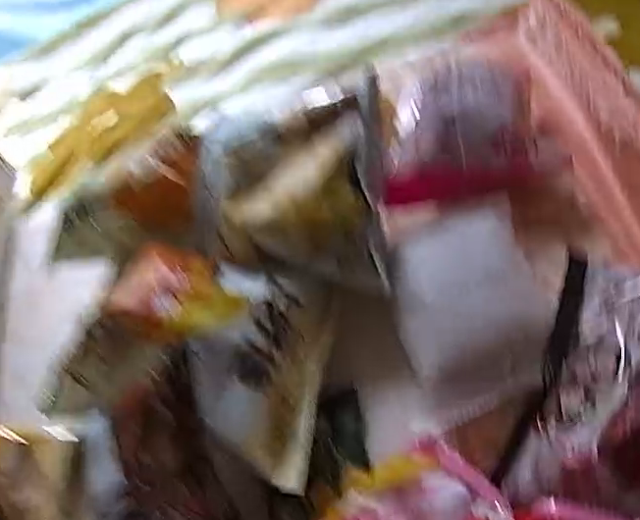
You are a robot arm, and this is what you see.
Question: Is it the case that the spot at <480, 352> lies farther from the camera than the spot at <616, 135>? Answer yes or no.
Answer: no

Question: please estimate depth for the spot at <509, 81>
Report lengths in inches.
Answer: roughly 12.4 inches

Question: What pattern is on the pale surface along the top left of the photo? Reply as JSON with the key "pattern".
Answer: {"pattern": "stripes"}

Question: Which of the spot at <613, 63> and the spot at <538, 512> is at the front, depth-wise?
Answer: the spot at <538, 512>

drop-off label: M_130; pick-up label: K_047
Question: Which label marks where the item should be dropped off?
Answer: M_130

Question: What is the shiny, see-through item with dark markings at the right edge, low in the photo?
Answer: It looks like a clear, crinkly plastic wrapper or bag, though the blur makes it hard to be sure.

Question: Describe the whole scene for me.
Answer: The photo is a blurry close view of a jumble of small items, many of which look like shiny packets or wrappers. They are mixed in white, brown, yellow, pink and red, with a pink fuzzy-looking edge at the upper right. A pale surface runs behind them along the top.

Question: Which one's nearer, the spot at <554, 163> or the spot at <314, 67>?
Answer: the spot at <554, 163>

